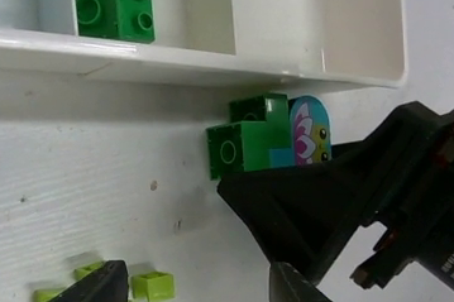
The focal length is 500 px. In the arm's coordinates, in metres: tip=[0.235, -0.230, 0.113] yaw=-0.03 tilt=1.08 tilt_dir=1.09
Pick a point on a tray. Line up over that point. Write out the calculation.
Tray: pixel (133, 57)
Where the gripper would land: (65, 258)
Error right in the picture ≈ 0.002 m
Error up in the picture ≈ 0.078 m
Picture right, in the arm's axes = (cos(yaw), sin(yaw)) = (cos(-0.03), sin(-0.03)) = (1.000, -0.030)
Picture up, in the arm's axes = (-sin(yaw), cos(yaw)) = (0.030, 1.000)
Move = error right × picture right + error up × picture up = 0.002 × (1.000, -0.030) + 0.078 × (0.030, 1.000) = (0.004, 0.078) m
Goal = tip + move = (0.235, -0.230) + (0.004, 0.078) = (0.239, -0.152) m
Length of the move = √(0.004² + 0.078²) = 0.078 m
Lined up before moving (within 0.02 m)? 0.078 ≥ 0.02, so no
